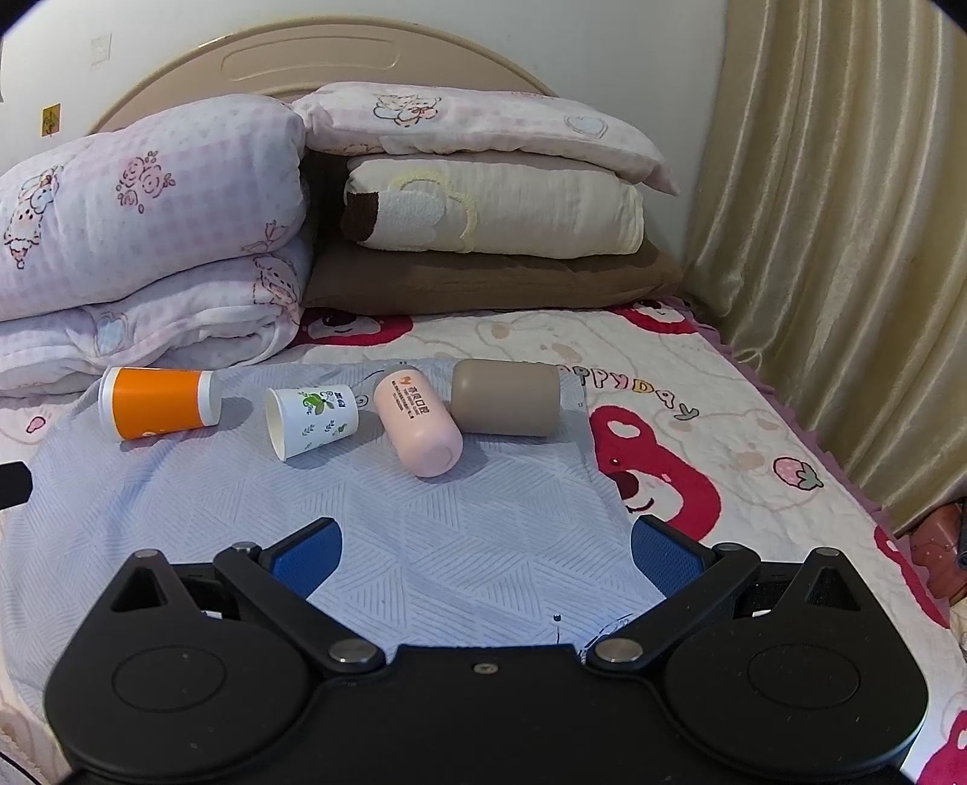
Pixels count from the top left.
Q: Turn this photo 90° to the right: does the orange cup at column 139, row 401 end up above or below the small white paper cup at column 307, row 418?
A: above
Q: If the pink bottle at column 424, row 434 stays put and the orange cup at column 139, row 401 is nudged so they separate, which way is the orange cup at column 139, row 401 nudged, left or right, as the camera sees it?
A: left
